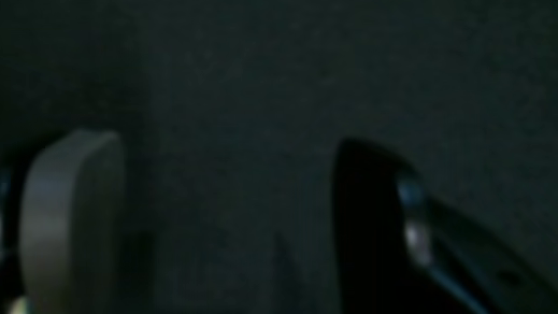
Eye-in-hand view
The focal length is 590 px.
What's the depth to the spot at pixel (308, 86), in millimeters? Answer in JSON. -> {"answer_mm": 220}
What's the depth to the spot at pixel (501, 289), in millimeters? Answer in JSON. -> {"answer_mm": 75}
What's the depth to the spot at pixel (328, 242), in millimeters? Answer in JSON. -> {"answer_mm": 220}
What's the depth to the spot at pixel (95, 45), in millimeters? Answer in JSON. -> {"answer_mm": 211}
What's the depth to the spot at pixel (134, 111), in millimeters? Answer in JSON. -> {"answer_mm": 212}
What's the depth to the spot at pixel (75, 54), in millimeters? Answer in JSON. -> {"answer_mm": 210}
